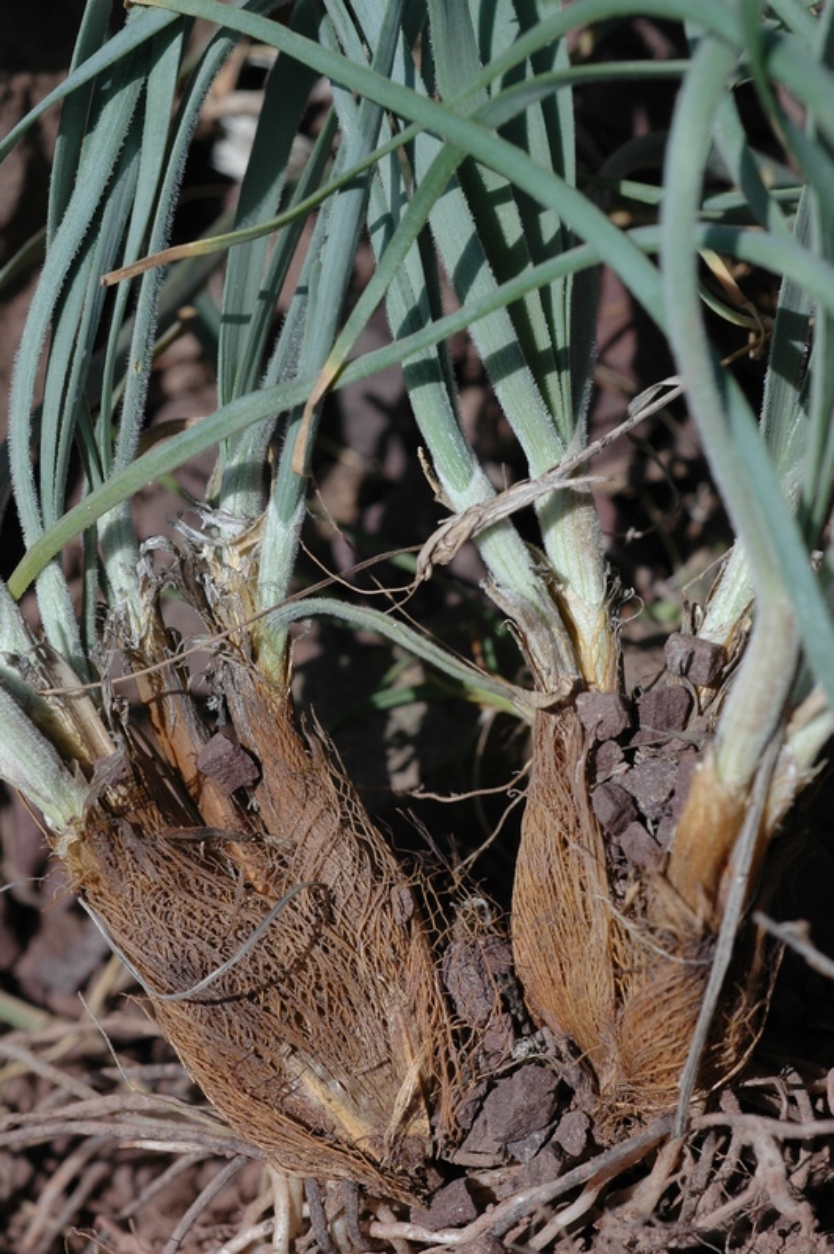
* **distance from camera to the spot at 671,909:** 14.2 centimetres
* **the brown fibrous husk at 322,956 camera depth:** 16.3 centimetres
* **farther target (the spot at 10,10, the spot at 710,902):** The spot at 10,10
* **the spot at 105,731 z-depth:** 16.1 centimetres
* **the brown fibrous husk at 322,956–the spot at 10,10 distance:** 13.0 centimetres
